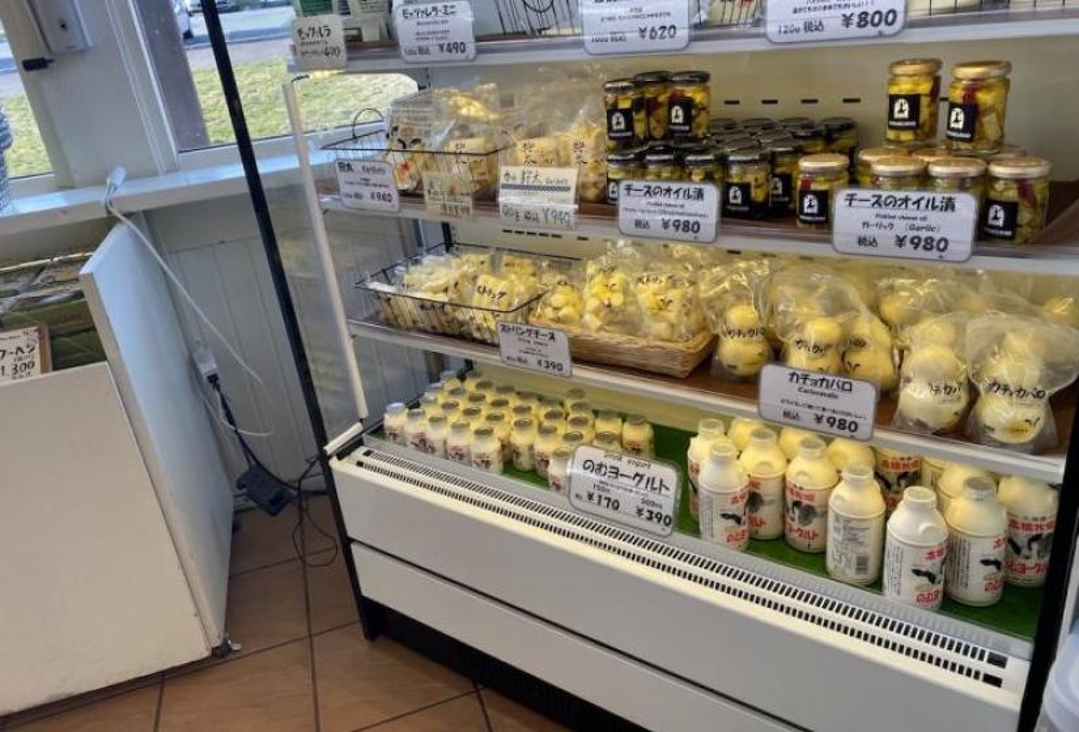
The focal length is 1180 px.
(1) Tell me how far into the scene pixel [993, 294] sits, measured from the camera. Tell me briefly.
Solution: Its depth is about 1.54 m.
(2) Find the depth of the refrigerator vent grille. Tell me briefly.
Solution: That's 1.68 m.
(3) Please verify whether the lens is less than 0.9 m from the white plastic bottle @ [976, 545].
Solution: No
(4) Between the white plastic bottle @ [976, 545] and pixel [746, 153], what's the distance? Tell me briefly.
Solution: Close to 0.57 m.
